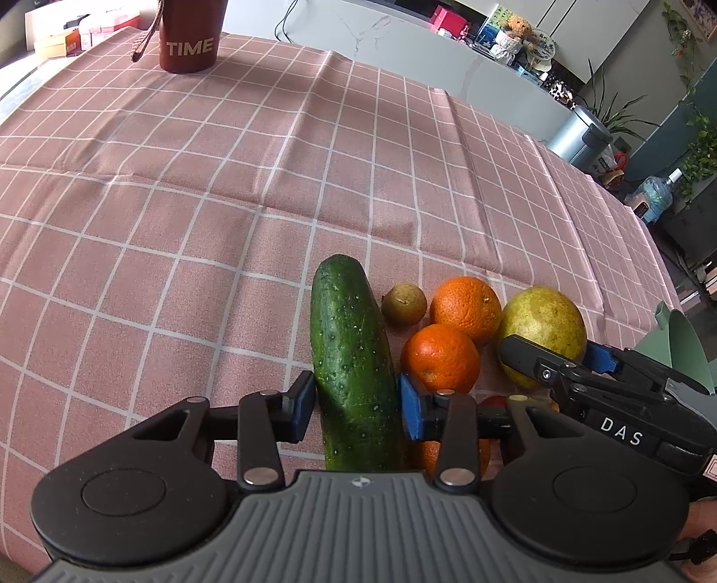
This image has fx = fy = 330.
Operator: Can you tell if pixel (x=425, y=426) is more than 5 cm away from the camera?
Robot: yes
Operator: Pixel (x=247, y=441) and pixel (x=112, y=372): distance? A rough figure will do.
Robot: 11 cm
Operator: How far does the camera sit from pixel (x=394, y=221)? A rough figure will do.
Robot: 24 cm
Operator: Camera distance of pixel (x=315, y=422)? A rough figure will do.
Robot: 16 cm
